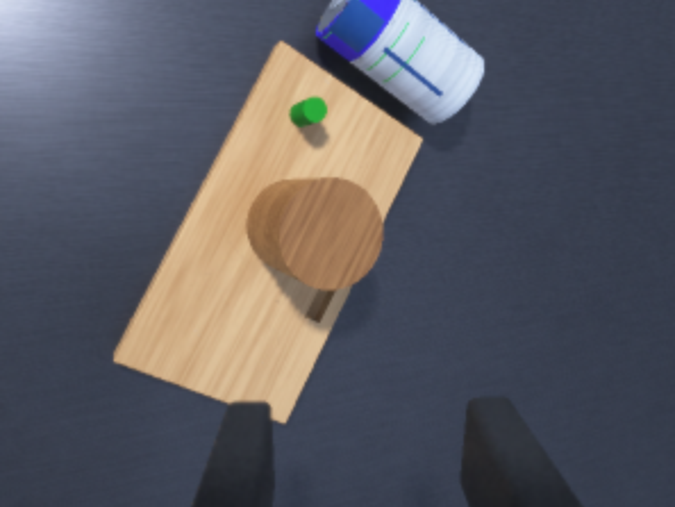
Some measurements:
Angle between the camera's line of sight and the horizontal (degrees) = 65
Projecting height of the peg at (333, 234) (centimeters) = 4.2
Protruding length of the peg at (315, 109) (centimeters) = 1.6
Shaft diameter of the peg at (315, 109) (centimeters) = 0.9
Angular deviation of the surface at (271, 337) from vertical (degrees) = 90
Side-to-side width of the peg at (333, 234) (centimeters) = 3.6
